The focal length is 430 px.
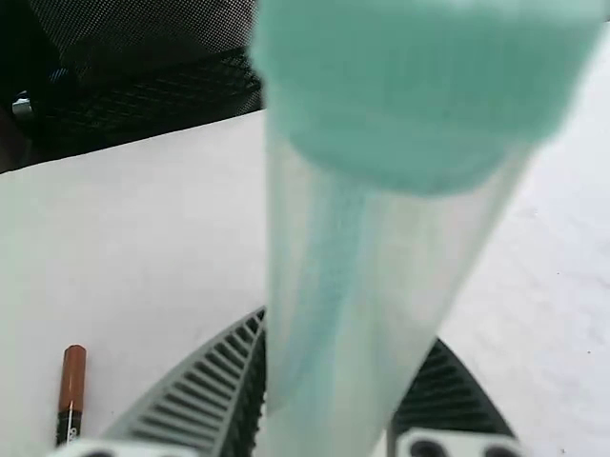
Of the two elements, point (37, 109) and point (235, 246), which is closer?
point (235, 246)

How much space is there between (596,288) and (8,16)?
0.736 meters

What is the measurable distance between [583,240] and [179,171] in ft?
1.004

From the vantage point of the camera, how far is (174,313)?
0.862 feet

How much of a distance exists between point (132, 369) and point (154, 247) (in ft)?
0.305

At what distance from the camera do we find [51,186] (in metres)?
0.360

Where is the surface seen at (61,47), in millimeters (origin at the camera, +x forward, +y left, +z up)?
(633, 357, 268)

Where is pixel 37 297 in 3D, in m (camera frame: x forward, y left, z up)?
(0.279, 0.172, -0.044)

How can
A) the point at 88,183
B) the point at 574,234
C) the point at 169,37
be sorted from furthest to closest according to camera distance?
the point at 169,37 → the point at 88,183 → the point at 574,234

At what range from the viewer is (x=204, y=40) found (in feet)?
2.165

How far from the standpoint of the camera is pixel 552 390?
21.5 cm

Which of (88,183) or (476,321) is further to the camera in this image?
(88,183)

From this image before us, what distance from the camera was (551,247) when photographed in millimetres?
283

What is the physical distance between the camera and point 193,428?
8.4 cm

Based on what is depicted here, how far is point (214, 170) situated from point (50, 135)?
467 millimetres

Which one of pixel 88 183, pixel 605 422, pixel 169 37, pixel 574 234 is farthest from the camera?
pixel 169 37

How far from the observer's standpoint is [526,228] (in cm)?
29.7

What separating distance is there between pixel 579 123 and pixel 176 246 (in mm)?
361

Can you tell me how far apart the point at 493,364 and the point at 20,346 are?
0.268 m

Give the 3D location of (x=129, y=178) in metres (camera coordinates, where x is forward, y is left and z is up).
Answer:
(0.360, 0.147, 0.043)

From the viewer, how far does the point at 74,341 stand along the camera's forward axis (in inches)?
9.99

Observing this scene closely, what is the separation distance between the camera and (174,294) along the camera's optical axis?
0.897ft
